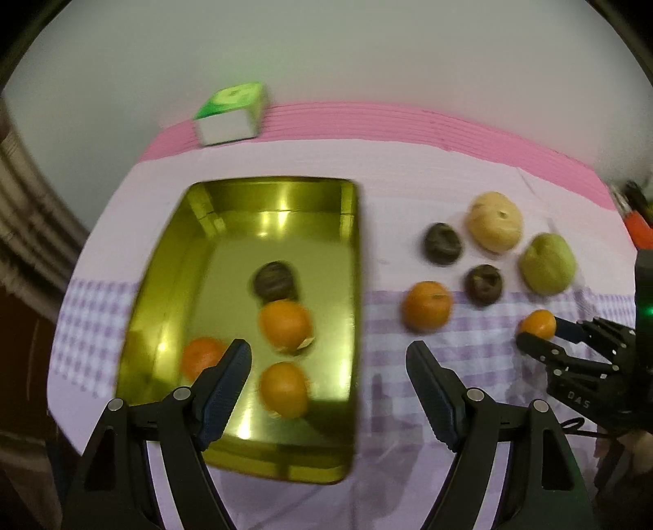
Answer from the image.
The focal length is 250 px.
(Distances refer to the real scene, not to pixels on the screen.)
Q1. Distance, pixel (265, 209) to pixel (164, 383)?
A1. approx. 20.1 cm

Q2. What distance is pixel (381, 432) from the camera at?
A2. approx. 15.9 cm

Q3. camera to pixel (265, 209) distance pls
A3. approx. 25.6 cm

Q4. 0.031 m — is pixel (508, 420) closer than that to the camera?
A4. no

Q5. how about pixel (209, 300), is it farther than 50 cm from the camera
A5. no

